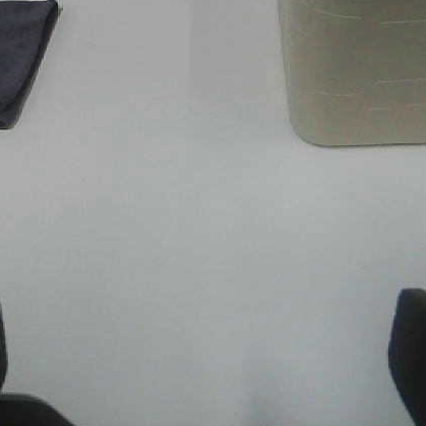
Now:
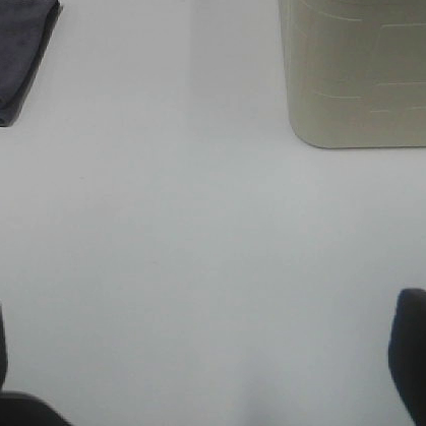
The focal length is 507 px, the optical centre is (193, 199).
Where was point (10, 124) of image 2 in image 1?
[11, 127]
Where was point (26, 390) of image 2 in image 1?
[27, 391]
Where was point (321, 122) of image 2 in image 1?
[321, 120]
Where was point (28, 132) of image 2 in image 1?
[29, 134]
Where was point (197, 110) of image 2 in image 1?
[197, 110]
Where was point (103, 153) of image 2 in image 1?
[103, 154]
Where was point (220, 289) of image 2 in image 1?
[222, 288]
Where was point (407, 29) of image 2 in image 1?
[405, 26]
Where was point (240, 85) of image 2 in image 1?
[240, 85]
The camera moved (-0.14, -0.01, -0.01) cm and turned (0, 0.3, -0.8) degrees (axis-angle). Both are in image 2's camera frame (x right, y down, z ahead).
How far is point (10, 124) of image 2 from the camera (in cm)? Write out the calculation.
Match in image 1: (11, 127)
Lens distortion: small
Corrected for the turn = (11, 127) rotated by (0, -0.3, 0.8) degrees = (9, 124)
Disparity in x = 9 - 10 = -1 px, too small to triangulate
Depth ≈ 45.4 cm
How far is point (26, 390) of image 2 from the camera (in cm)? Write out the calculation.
Match in image 1: (27, 391)
Lens distortion: small
Corrected for the turn = (27, 391) rotated by (0, -0.3, 0.8) degrees = (21, 389)
Disparity in x = 21 - 26 = -5 px, too small to triangulate
Depth ≈ 32.5 cm
